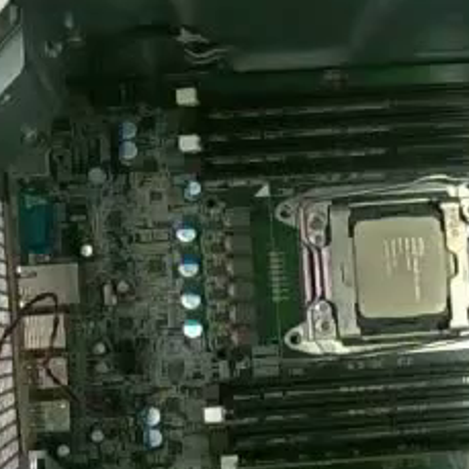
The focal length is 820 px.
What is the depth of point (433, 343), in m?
0.36
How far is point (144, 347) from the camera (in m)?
0.35
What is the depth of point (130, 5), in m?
0.27
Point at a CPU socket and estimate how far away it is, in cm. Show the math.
Pixel: (394, 254)
Endpoints: (387, 187), (400, 349)
Span in the image = √((400 − 387)² + (349 − 187)²) = 163 px
Physical span ≈ 7.1 cm
Depth = focal length × physical span ÷ span in the image = 820 × 7.1 ÷ 163 = 35.7 cm
